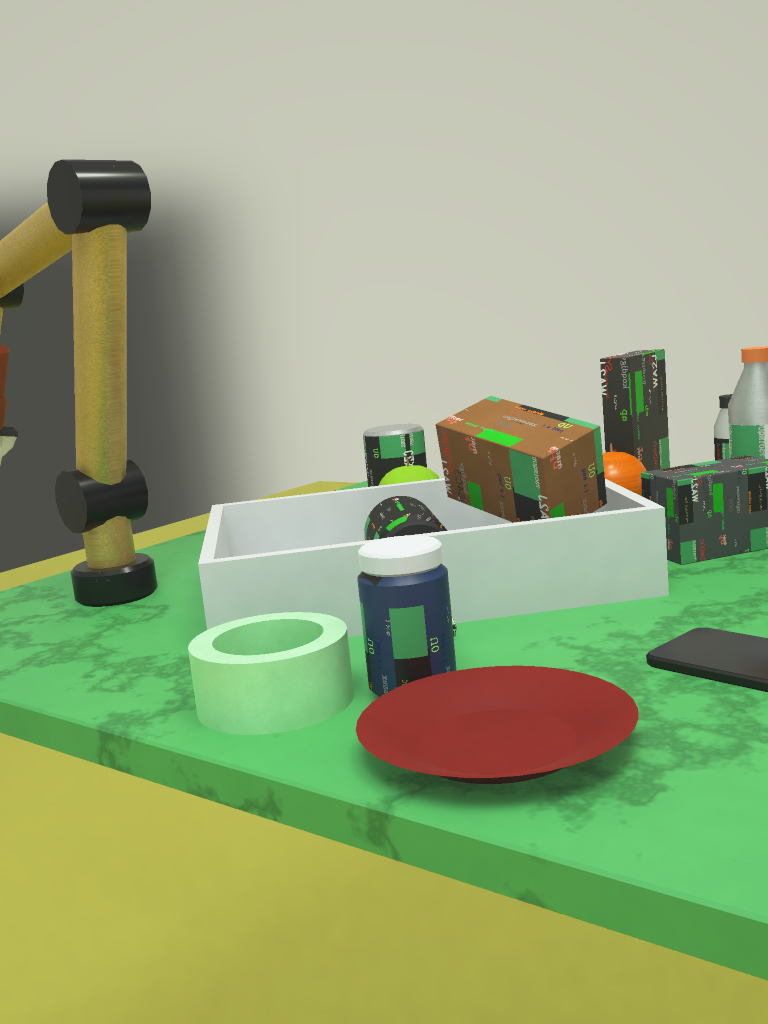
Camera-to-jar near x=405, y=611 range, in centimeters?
68.8 cm.
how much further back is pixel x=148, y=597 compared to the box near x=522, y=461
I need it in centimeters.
15.5 cm.
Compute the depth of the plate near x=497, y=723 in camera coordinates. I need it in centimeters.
65.0 cm.
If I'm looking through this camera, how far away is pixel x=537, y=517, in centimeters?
90.7 cm.
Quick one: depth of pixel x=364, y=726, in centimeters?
62.8 cm.
